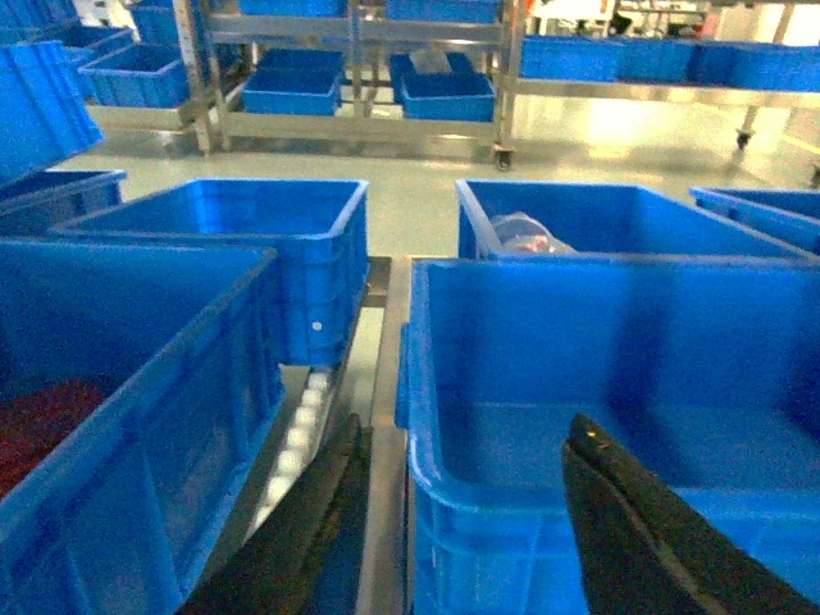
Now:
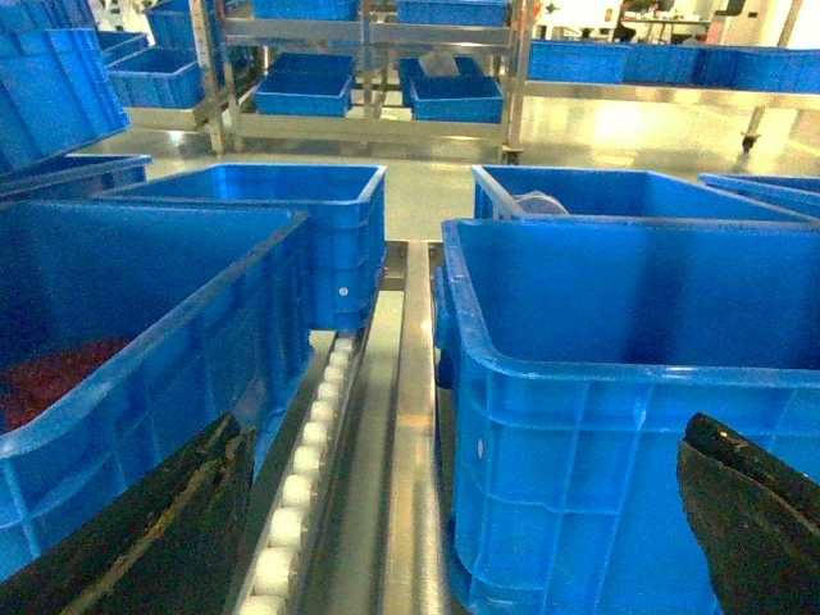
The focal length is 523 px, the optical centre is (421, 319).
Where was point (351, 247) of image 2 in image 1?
[324, 281]
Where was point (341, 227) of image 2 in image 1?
[313, 261]
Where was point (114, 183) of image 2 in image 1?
[85, 206]
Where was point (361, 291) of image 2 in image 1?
[337, 324]
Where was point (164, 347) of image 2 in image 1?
[87, 457]
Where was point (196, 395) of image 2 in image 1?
[133, 489]
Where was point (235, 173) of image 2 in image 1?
[212, 188]
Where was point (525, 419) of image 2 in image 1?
[475, 547]
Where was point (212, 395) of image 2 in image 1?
[153, 483]
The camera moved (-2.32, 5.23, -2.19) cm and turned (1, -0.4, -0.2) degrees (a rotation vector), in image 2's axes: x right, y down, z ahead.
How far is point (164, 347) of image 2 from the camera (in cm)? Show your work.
In image 1: (87, 457)
Lens distortion: small
With the camera's turn undone = (87, 457) rotated by (-1, 0.4, 0.2) degrees = (90, 465)
Disparity in y = 465 - 347 = 118 px
Pixels from centre = 465 - 319 = 146 px
Depth = (focal length × move down - pixels from centre × move ahead) / disparity = (523 × 5.23 - 146 × (-2.19)) / 118 = (2735.29 - (-319.74)) / 118 = 3055.03 / 118 = 25.9 cm
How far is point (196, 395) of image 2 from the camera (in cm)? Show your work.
In image 1: (133, 489)
Lens distortion: small
With the camera's turn undone = (133, 489) rotated by (-1, 0.4, 0.2) degrees = (135, 497)
Disparity in y = 497 - 395 = 102 px
Pixels from centre = 497 - 319 = 178 px
Depth = (focal length × move down - pixels from centre × move ahead) / disparity = (523 × 5.23 - 178 × (-2.19)) / 102 = (2735.29 - (-389.82)) / 102 = 3125.11 / 102 = 30.6 cm
